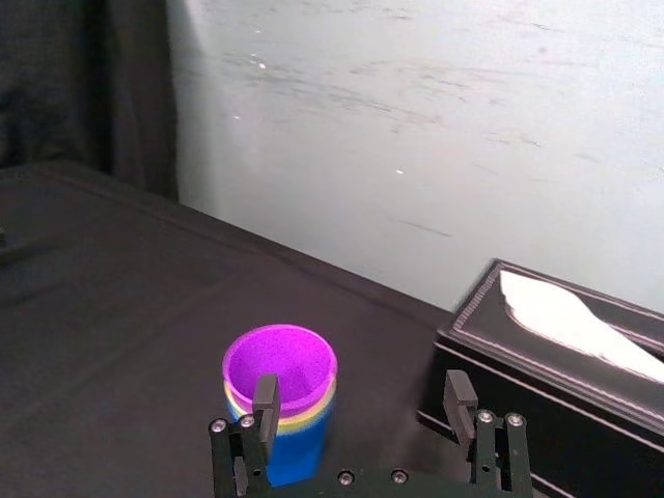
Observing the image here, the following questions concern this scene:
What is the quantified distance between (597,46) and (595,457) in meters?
0.460

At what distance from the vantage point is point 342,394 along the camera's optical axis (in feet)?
1.137

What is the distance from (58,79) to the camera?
0.719 m

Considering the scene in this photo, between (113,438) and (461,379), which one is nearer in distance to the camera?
(461,379)

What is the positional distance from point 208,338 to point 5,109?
631mm

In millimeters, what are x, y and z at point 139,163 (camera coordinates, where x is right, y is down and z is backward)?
(-417, -196, -863)

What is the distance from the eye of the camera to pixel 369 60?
64.7cm

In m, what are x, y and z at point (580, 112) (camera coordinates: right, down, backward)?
(0.309, -0.181, -0.511)

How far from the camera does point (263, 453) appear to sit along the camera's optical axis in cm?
14.5

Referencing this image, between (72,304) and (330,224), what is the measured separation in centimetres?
50.1

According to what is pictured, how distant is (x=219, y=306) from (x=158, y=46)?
58.5 centimetres

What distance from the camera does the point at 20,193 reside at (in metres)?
0.657

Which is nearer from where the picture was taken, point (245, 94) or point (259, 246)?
point (259, 246)

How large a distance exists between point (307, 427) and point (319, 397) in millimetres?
21

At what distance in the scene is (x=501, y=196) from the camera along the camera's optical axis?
611 millimetres

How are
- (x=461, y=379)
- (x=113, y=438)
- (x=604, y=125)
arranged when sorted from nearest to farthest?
(x=461, y=379)
(x=113, y=438)
(x=604, y=125)

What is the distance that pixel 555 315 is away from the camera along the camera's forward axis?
278mm

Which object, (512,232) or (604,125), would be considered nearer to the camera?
(604,125)

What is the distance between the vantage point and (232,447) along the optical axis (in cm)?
14.9

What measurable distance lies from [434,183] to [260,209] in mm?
434

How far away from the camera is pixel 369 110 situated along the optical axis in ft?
2.242

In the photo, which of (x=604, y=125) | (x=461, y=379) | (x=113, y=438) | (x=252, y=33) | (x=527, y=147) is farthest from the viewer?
(x=252, y=33)

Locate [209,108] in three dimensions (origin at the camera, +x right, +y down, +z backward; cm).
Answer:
(-28.3, -32.8, -90.7)
